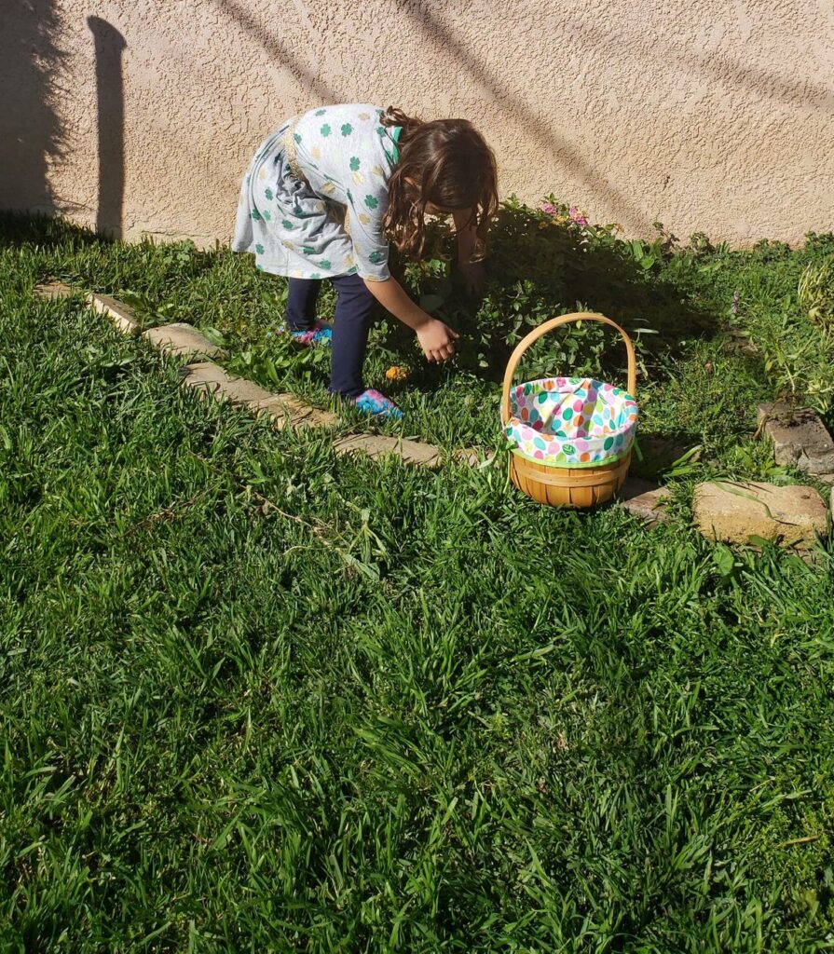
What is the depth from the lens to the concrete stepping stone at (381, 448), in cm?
319.3
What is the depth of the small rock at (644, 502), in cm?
291.6
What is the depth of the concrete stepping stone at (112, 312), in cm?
400.0
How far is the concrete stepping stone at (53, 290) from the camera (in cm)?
419.7
